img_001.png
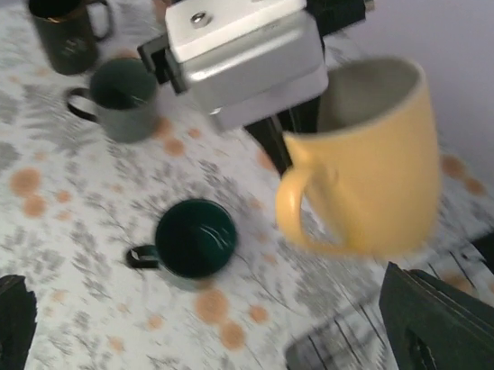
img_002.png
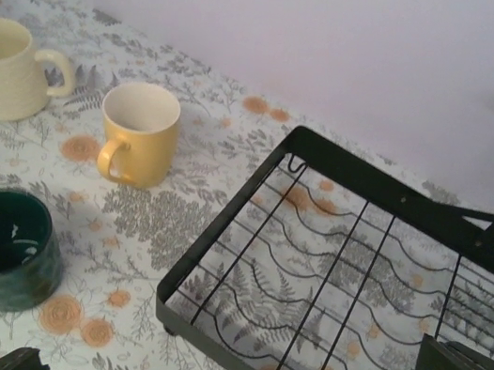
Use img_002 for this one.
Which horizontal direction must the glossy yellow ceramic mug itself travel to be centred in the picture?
right
